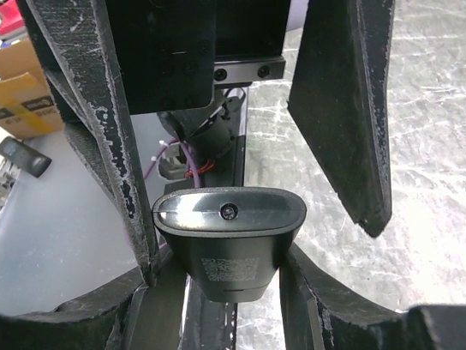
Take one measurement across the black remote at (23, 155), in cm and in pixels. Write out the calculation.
True size ~ 4.6 cm
Edges: (17, 166), (28, 147)
Size in the image = sqrt((28 - 17)**2 + (166 - 147)**2) = 22 px
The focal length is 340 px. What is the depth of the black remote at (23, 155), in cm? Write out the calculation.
Distance from the camera = focal length * true size / size in the image = 340 * 4.6 / 22 = 71.1 cm
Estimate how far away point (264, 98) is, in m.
0.547
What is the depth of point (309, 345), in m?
0.075
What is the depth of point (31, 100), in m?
0.637
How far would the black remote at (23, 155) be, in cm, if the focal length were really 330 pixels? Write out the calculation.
Distance from the camera = focal length * true size / size in the image = 330 * 4.6 / 22 = 69.0 cm
